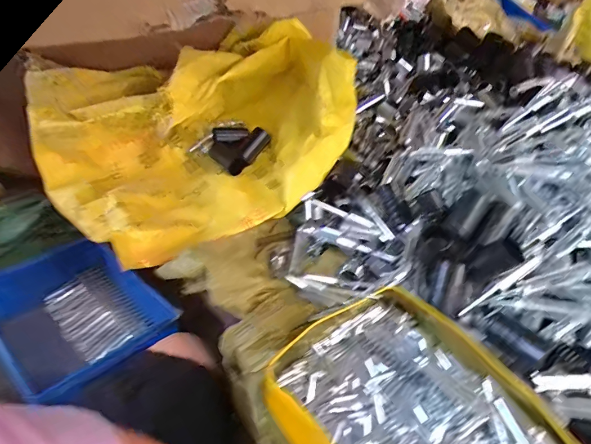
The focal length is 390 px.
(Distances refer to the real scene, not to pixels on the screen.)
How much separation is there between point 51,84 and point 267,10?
1.264 feet

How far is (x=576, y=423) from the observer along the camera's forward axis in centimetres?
36.0

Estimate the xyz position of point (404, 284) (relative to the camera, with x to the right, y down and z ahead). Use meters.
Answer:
(0.132, 0.076, 0.470)

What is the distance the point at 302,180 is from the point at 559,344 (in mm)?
355

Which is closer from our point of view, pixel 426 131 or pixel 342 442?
pixel 342 442

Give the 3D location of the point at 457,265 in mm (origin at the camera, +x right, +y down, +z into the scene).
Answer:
(183, 49, 436)

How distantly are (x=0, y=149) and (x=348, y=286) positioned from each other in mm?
852

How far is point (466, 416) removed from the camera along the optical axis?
1.231ft

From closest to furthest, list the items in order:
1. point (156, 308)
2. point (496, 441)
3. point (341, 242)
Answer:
point (496, 441), point (341, 242), point (156, 308)

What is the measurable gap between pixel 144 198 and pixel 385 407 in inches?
16.57

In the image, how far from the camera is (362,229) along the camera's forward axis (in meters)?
0.541

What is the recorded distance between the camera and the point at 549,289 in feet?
1.426

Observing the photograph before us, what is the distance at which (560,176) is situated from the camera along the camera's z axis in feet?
1.553

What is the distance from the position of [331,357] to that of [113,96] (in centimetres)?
54.2

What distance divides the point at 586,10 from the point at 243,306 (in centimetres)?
247.3

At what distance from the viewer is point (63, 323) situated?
2.785 ft

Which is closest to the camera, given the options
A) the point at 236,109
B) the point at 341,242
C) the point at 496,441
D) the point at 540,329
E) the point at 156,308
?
the point at 496,441

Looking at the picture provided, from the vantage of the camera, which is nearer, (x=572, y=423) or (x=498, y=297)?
(x=572, y=423)

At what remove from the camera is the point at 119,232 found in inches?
18.91

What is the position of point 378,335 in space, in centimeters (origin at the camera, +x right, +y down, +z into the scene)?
(9.4, 12.9, 43.8)

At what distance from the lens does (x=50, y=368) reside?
0.841 meters

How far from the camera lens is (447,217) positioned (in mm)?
470
